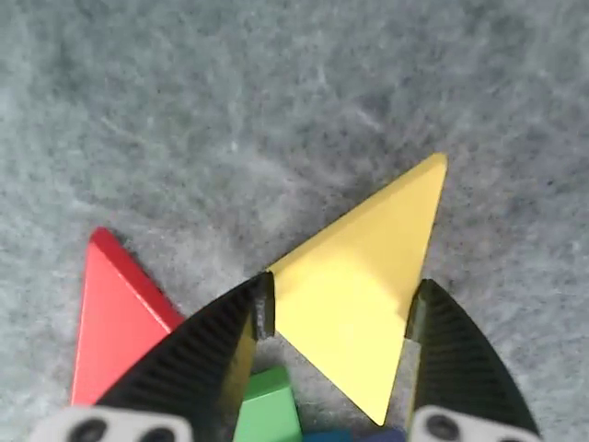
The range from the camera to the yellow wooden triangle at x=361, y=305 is 120 mm.
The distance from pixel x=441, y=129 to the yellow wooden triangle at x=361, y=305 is 53 mm.
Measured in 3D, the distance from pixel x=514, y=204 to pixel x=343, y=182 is 48 mm.
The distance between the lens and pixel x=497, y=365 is 90 mm.
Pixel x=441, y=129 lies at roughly 108 mm from the camera.
